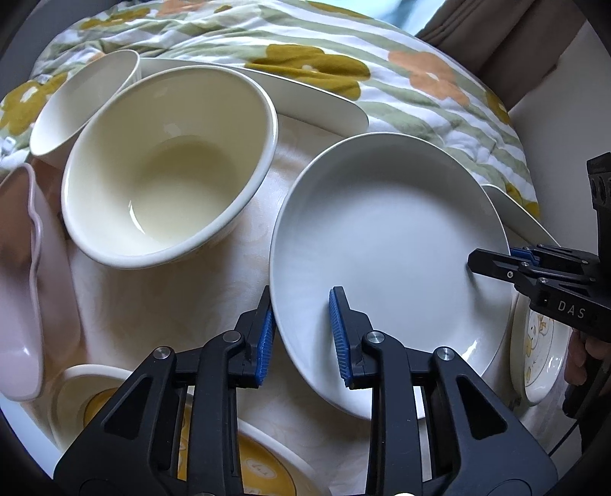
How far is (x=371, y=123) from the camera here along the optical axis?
39.7 cm

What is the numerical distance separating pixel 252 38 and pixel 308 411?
0.720 metres

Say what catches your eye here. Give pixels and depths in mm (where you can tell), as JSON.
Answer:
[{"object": "pale tablecloth", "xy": [244, 252], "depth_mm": 134}, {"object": "smaller white bowl", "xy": [84, 103]}, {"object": "pink dish", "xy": [19, 282]}, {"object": "small duck plate", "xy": [538, 351]}, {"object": "cream bowl", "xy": [168, 168], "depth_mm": 132}, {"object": "big white plate", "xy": [385, 244], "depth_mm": 136}]

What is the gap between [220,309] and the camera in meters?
0.122

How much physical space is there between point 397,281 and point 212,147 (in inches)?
5.54

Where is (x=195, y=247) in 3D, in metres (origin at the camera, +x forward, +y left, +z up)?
(0.073, 0.038, -0.004)

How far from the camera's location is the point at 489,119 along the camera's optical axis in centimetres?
55.2

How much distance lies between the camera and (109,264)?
65 mm

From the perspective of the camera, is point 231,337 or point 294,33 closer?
point 231,337

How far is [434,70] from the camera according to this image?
542 mm

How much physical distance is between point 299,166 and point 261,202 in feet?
0.120

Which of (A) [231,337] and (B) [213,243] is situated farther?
(B) [213,243]

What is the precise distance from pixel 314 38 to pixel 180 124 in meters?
0.605

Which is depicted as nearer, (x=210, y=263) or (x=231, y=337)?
(x=231, y=337)

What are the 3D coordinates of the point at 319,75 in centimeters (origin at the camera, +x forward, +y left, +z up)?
(42.9, -3.0, 35.0)

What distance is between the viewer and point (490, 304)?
4.96 inches

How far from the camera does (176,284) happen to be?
12.1 centimetres

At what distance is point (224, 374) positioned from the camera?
5.7cm
